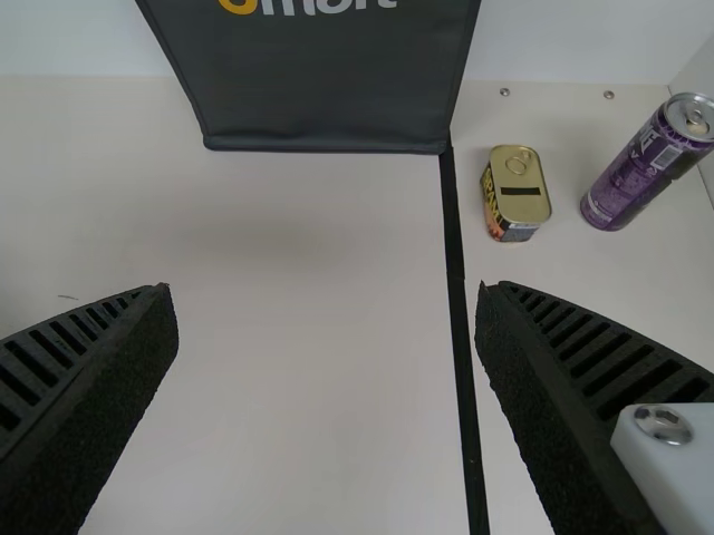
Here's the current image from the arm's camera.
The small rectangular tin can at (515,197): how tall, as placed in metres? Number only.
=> 0.049
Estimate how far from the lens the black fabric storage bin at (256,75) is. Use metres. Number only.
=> 0.437
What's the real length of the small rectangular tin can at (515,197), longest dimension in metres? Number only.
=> 0.108
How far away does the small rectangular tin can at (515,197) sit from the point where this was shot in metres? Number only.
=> 0.458
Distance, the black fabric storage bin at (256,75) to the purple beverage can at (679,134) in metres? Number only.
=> 0.389
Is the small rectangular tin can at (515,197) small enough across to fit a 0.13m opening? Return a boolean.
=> True
